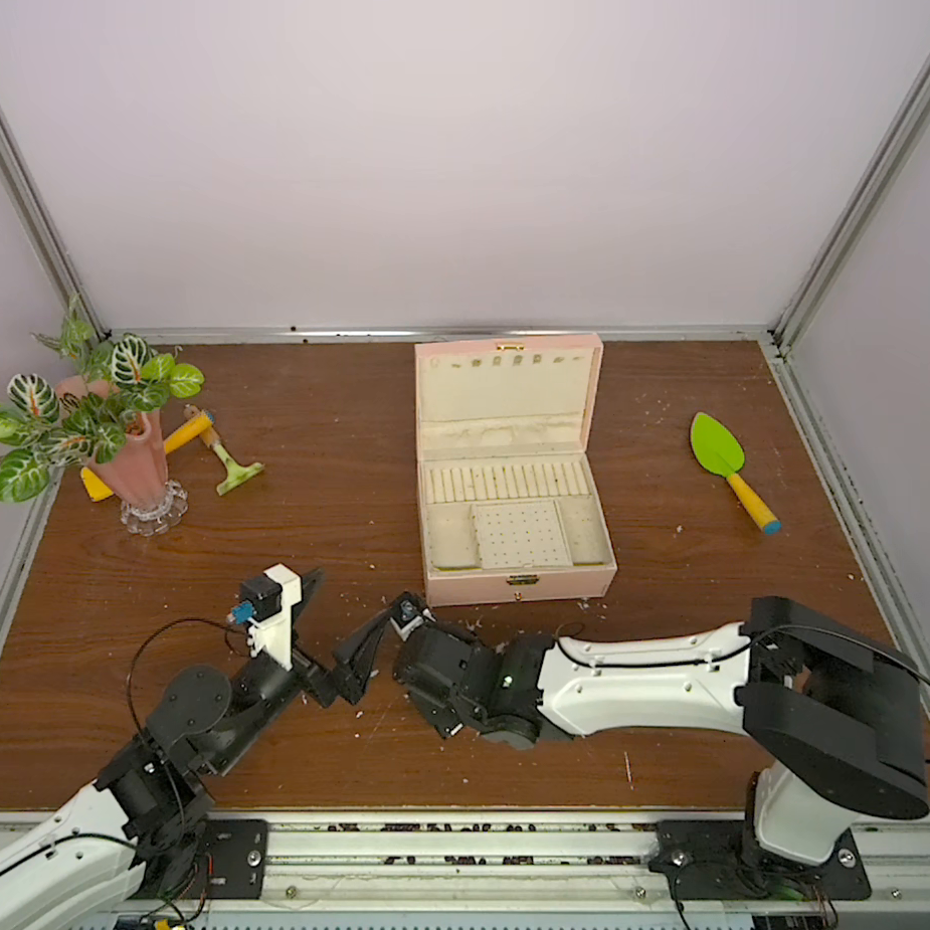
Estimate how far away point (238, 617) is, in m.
0.637
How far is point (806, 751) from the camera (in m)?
0.438
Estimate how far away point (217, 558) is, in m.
0.983
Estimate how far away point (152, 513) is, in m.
0.992
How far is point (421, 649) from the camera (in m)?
0.659
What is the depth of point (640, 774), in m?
0.804
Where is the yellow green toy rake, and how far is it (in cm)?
(236, 474), 105.3 cm
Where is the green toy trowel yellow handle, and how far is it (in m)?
(715, 446), 1.091 m
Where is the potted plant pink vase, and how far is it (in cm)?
(104, 415), 87.4 cm
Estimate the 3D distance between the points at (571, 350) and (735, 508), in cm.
35.6
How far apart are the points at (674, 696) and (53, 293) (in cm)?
105.4
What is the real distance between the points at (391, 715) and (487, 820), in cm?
14.9
